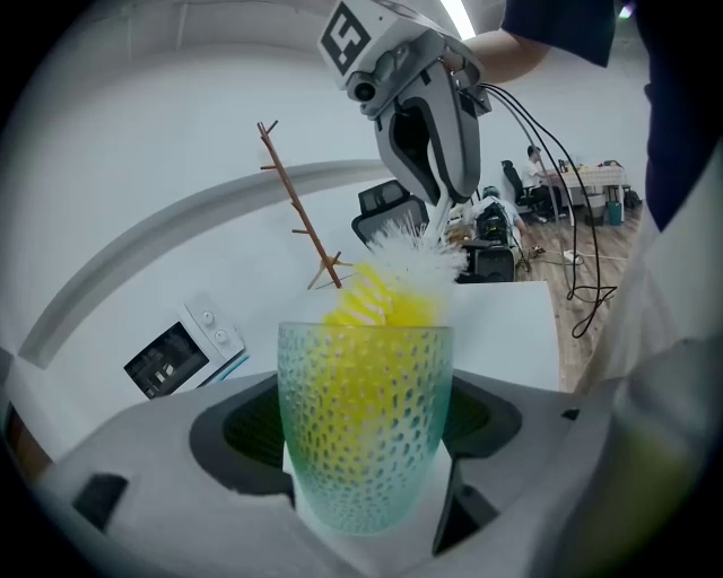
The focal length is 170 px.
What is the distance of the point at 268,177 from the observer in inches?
34.05

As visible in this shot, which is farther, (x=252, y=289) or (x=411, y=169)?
(x=252, y=289)

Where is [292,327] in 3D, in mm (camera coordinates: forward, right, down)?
(82, -35, 21)

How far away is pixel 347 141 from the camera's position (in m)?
1.18

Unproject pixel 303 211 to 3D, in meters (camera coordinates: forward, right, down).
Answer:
(0.809, -0.295, -0.386)

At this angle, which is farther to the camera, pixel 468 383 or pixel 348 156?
pixel 348 156

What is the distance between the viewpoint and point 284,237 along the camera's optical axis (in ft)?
3.25

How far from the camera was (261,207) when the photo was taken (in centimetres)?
90.0

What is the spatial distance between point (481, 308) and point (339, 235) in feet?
3.80

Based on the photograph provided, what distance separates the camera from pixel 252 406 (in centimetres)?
6.4

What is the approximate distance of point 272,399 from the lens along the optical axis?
0.08 metres

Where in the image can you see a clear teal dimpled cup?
(365,429)

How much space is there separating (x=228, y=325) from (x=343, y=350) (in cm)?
60.1

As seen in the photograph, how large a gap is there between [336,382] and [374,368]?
0.060ft

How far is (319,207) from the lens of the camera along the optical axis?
115.9 cm

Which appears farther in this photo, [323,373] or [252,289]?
[252,289]

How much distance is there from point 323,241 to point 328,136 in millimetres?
857

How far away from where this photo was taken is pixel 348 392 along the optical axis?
68 millimetres
